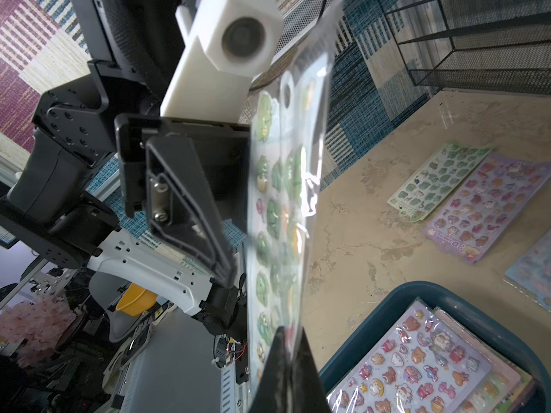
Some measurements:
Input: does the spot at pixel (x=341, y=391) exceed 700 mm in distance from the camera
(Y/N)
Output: N
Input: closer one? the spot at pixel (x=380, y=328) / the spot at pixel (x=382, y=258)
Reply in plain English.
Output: The spot at pixel (x=380, y=328) sits closer.
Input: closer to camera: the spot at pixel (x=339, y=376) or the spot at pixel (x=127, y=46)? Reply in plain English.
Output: The spot at pixel (x=127, y=46), by the look of it.
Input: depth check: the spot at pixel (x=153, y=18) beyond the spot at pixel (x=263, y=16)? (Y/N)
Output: Y
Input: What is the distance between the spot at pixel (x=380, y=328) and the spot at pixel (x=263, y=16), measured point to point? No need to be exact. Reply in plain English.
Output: Approximately 364 mm.
